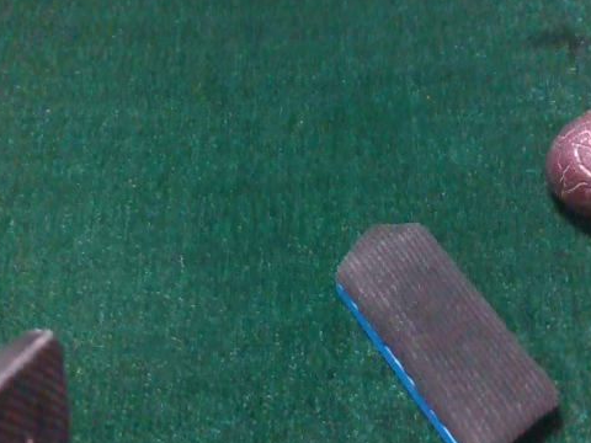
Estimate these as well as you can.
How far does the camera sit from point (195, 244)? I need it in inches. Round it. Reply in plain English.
Its depth is about 16 inches.
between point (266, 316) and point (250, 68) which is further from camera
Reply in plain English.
Point (250, 68) lies farther out.
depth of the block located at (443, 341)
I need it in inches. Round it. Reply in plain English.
About 13 inches from the camera.
